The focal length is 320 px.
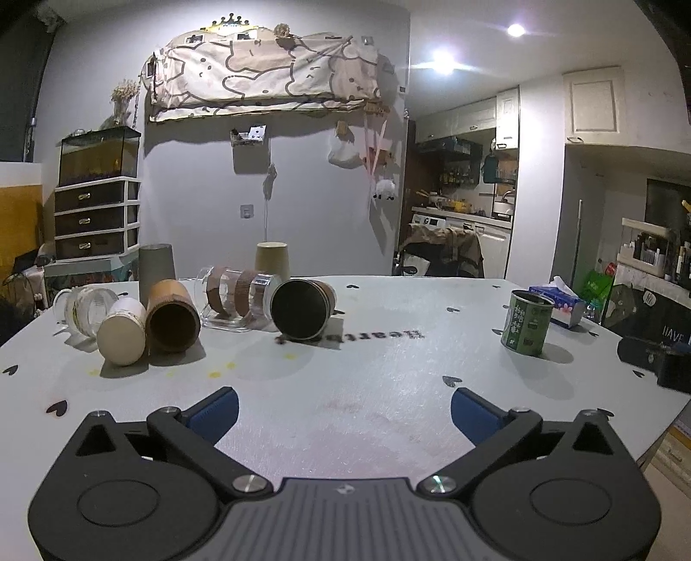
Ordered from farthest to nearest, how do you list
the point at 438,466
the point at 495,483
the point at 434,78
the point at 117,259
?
the point at 434,78 > the point at 117,259 > the point at 438,466 > the point at 495,483

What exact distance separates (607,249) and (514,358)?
2.116 m

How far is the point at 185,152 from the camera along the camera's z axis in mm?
1086

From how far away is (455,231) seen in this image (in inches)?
59.08

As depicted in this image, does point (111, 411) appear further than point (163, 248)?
No

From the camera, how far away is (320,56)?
41.33 inches

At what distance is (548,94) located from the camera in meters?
1.409

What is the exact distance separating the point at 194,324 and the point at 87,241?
0.954 m

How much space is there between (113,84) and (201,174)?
0.673 meters

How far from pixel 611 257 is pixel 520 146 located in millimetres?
1022

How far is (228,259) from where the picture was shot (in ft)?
4.253

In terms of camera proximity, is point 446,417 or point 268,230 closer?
point 446,417

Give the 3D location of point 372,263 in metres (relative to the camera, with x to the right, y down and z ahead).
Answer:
(0.128, -0.241, 1.474)

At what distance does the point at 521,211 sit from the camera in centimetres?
192.4

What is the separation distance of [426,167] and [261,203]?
287.0cm

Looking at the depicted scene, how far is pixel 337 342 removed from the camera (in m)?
0.451

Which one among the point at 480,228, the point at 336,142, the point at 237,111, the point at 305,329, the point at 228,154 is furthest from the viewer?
the point at 480,228

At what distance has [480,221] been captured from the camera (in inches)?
94.64

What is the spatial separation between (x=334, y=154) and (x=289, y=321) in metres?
1.065

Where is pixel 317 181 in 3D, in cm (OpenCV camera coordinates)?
(-11.4, -56.9, 128.4)

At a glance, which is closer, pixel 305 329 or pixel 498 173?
pixel 305 329

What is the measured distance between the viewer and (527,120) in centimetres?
169.0

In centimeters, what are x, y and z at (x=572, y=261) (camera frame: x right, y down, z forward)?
(150.8, -35.7, 172.4)
